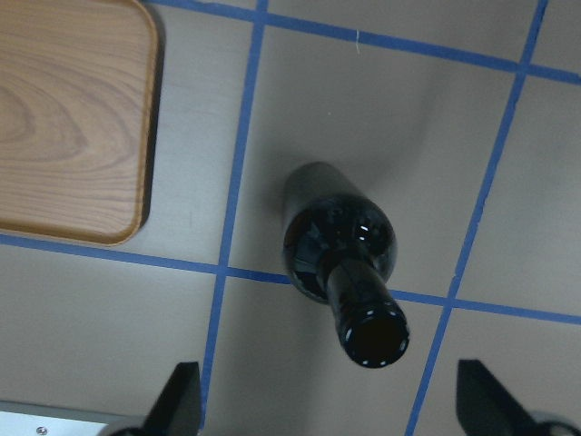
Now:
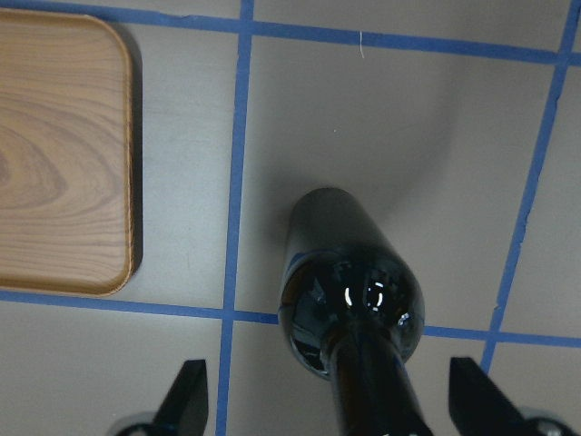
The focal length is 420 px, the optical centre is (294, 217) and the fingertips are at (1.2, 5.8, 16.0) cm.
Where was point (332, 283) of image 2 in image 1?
[326, 225]
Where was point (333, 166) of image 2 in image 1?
[325, 144]
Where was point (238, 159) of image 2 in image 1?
[243, 132]
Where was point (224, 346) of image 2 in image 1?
[216, 299]
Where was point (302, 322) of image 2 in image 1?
[302, 255]
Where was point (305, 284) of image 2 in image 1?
[304, 227]
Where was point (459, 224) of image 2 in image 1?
[428, 203]
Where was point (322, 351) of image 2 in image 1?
[318, 275]
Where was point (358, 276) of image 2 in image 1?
[347, 220]
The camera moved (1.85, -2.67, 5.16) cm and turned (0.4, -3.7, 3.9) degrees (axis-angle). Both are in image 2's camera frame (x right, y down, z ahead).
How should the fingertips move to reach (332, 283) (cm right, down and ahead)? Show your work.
In image 1: (326, 225)
Lens distortion: small
With the camera's turn undone = (326, 225) rotated by (-0.4, 3.7, -3.9) degrees = (354, 225)
Parallax in y = 225 - 283 = -58 px
Pixels from centre = 225 - 217 = 8 px
Depth = (focal length * move down - pixels from centre * move ahead) / parallax = (420 * (-2.67) - 8 * 5.16) / (-58) = (-1121.4 - 41.28) / (-58) = -1162.68 / (-58) = 20.0 cm
Right of the camera = (x - centre x) * depth / focal length = (332 - 294) * 20.0 / 420 = 1.8 cm
Down from the camera = (y - centre y) * depth / focal length = (283 - 217) * 20.0 / 420 = 3.1 cm
From the fingertips = (right, down, depth) - fingertips = (1.8, 3.1, 20.0) - (1.2, 5.8, 16.0) = (0.6, -2.7, 4.0) cm
Between the fingers? no
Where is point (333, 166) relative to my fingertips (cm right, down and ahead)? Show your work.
In image 1: (325, 144)
Lens distortion: small
With the camera's turn undone = (325, 144) rotated by (-0.4, 3.7, -3.9) degrees = (347, 144)
Parallax in y = 144 - 166 = -22 px
Pixels from centre = 144 - 217 = -73 px
Depth = (focal length * move down - pixels from centre * move ahead) / parallax = (420 * (-2.67) - (-73) * 5.16) / (-22) = (-1121.4 - (-376.68)) / (-22) = -744.72 / (-22) = 33.9 cm
Right of the camera = (x - centre x) * depth / focal length = (333 - 294) * 33.9 / 420 = 3.1 cm
Down from the camera = (y - centre y) * depth / focal length = (166 - 217) * 33.9 / 420 = -4.1 cm
From the fingertips = (right, down, depth) - fingertips = (3.1, -4.1, 33.9) - (1.2, 5.8, 16.0) = (1.9, -9.9, 17.9) cm
Between the fingers? no
